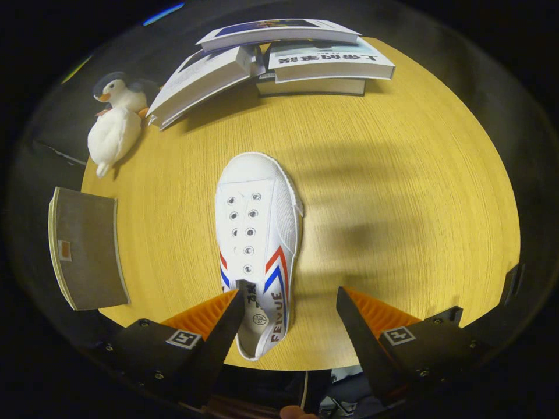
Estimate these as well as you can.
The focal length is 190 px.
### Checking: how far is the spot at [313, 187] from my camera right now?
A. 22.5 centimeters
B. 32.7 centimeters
A

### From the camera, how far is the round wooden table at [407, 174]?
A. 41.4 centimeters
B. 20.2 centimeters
B

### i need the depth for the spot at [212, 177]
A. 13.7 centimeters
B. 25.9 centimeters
B

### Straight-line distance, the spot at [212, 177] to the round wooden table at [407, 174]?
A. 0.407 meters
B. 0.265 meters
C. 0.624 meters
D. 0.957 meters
B

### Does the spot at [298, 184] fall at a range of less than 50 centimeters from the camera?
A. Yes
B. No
A

